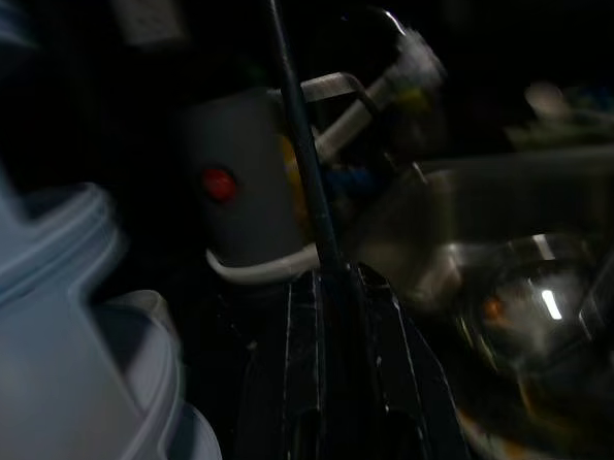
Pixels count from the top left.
<question>Of point (x=17, y=265) and point (x=296, y=399), which has the smaller depth?
A) point (x=296, y=399)
B) point (x=17, y=265)</question>
<answer>A) point (x=296, y=399)</answer>
<question>I'd like the distance from the camera to point (x=3, y=362).
A) 0.05 m
B) 0.08 m
C) 0.15 m</question>
<answer>C) 0.15 m</answer>
<question>Roughly how far is point (x=375, y=380) from point (x=258, y=426) in the actual scene?
A) 0.02 m
B) 0.04 m</question>
<answer>A) 0.02 m</answer>
<question>what is distance of point (x=258, y=426) to the camera
A) 0.06 m
B) 0.03 m</question>
<answer>A) 0.06 m</answer>
<question>is point (x=1, y=320) closer than 0.1 m to the camera
A) No
B) Yes</question>
<answer>A) No</answer>
<question>what is distance of point (x=266, y=175) to the camera
A) 0.46 m
B) 0.31 m</question>
<answer>A) 0.46 m</answer>
<question>Range to point (x=375, y=380)?
A) 0.04 m
B) 0.07 m
C) 0.02 m
D) 0.03 m</question>
<answer>B) 0.07 m</answer>
